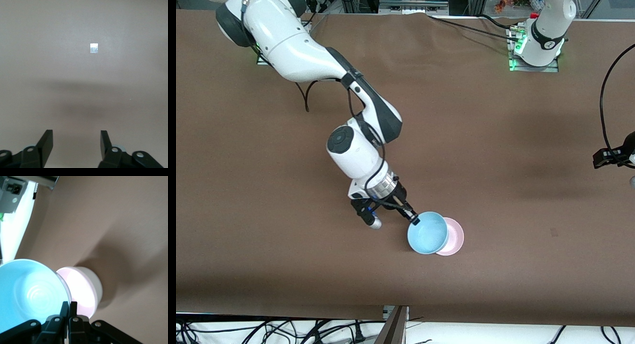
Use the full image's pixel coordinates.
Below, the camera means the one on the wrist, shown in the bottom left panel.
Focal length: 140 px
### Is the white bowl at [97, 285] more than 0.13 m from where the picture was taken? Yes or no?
yes

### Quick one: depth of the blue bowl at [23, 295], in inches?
approximately 7.6 in

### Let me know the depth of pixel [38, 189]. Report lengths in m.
approximately 0.351 m

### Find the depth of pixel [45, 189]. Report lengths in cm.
approximately 33.8 cm

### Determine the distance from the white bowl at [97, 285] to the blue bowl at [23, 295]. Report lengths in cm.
approximately 13.7 cm

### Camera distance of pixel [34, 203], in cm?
approximately 37.1 cm

